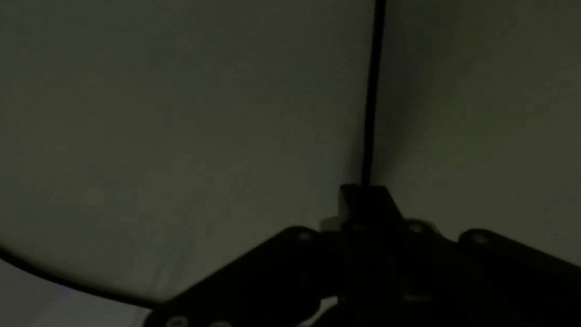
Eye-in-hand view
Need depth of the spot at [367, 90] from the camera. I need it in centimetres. Around 15.6 cm.
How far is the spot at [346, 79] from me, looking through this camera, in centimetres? Around 15.4 cm.
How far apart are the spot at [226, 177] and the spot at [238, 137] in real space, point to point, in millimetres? Around 21 mm.
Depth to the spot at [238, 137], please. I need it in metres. Around 0.166 m.
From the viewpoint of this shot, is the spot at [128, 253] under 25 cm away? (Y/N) Y.
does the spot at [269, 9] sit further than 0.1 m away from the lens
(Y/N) Y.
